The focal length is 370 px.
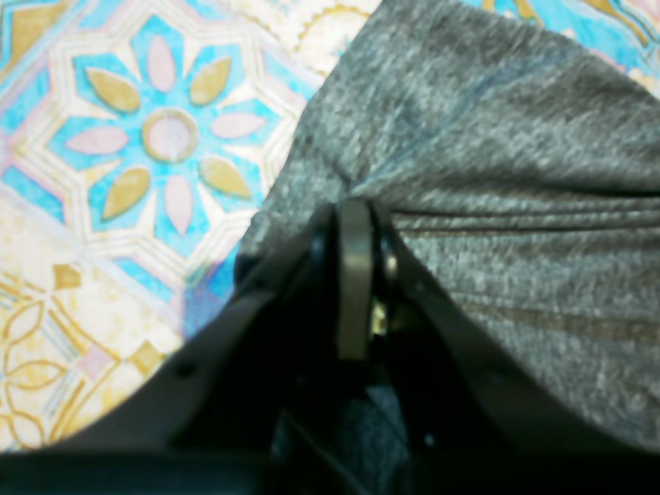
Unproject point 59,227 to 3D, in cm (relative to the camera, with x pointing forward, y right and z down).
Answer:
(13.5, -9.4, -0.7)

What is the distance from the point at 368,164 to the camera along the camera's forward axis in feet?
0.467

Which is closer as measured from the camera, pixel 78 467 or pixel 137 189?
pixel 78 467

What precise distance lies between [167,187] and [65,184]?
35mm

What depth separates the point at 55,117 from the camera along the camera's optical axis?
0.140 meters

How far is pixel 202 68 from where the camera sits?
0.145m

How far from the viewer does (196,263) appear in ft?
0.448

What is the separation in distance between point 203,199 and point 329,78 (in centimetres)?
6.8

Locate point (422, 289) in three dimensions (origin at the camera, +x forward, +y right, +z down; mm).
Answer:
(83, 21, 10)

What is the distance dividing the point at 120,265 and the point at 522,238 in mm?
149

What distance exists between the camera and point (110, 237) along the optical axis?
0.136 meters

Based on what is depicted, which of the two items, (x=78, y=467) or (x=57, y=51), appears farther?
(x=57, y=51)

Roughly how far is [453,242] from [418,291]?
62 millimetres

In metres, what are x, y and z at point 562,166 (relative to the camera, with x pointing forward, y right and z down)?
(0.137, 0.088, -0.031)

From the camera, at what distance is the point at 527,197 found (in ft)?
0.465

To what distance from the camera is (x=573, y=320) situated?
0.140 metres

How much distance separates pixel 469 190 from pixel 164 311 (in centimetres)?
11.9

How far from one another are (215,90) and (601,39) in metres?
0.177

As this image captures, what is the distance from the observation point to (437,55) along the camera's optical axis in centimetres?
15.2

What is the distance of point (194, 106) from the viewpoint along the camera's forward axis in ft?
0.472
